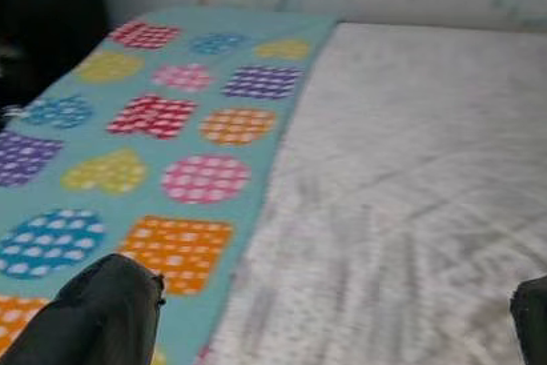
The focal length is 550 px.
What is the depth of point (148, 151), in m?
0.867
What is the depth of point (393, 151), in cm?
85.7
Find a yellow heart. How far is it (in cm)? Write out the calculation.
Pixel: (117, 171)
Edge pixels: (68, 189), (142, 164)
Apparent size = √((142 − 68)² + (189 − 164)²) = 78 px
True size ≈ 11.4 cm
Distance from the camera = focal length × true size / apparent size = 550 × 11.4 / 78 = 80.4 cm
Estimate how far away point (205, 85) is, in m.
1.035
